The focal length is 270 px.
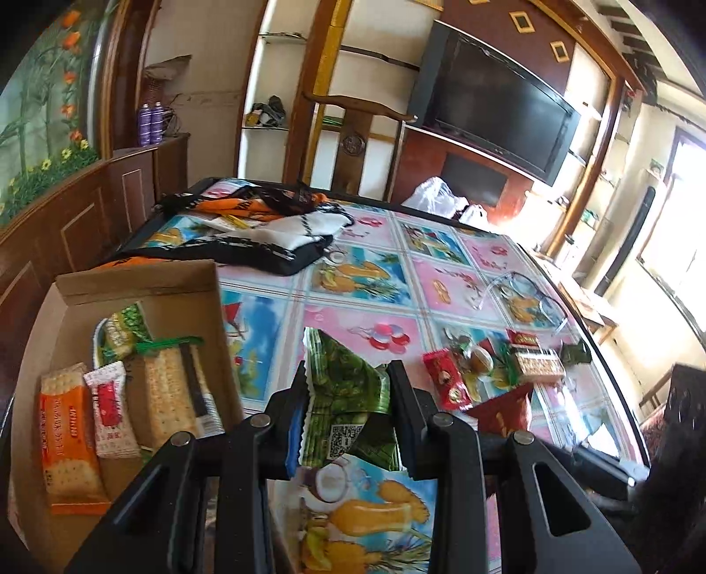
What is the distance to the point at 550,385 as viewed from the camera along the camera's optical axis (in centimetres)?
27.4

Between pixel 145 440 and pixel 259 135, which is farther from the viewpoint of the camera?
pixel 259 135

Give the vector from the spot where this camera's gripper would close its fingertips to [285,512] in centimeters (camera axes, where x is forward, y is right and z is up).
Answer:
(0.4, -4.4, -10.9)

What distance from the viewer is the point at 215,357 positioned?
205 mm

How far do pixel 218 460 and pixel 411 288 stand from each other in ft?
1.077

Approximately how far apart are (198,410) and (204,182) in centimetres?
53.1

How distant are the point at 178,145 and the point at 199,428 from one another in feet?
5.191

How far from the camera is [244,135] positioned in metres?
1.125

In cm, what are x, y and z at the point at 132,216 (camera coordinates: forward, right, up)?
(97.2, -108.7, 40.1)

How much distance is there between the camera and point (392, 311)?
31.6 cm

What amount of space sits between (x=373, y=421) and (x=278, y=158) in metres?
1.520

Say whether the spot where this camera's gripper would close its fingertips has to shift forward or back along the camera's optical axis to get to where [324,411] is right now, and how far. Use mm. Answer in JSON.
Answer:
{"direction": "back", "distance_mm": 39}

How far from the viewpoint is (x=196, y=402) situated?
5.75 inches

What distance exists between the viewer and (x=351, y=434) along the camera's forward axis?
8.9 cm

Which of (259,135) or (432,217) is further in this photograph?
(259,135)

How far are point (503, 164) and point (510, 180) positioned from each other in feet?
0.795

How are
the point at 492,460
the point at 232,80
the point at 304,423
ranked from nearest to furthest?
the point at 492,460, the point at 304,423, the point at 232,80

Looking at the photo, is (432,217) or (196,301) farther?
(432,217)

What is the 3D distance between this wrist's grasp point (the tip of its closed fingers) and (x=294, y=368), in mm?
114

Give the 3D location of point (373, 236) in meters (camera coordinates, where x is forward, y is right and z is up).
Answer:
(0.459, 0.037, 0.105)

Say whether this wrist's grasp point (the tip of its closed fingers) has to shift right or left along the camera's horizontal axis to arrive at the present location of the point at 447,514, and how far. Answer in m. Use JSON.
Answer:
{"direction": "right", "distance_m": 0.022}

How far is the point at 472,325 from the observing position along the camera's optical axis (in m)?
0.331

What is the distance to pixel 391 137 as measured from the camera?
1366mm

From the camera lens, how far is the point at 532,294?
430 mm

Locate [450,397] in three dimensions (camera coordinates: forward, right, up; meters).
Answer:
(0.220, 0.088, -0.090)

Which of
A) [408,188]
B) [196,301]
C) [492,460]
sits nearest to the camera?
[492,460]

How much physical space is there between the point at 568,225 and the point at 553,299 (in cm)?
210.1
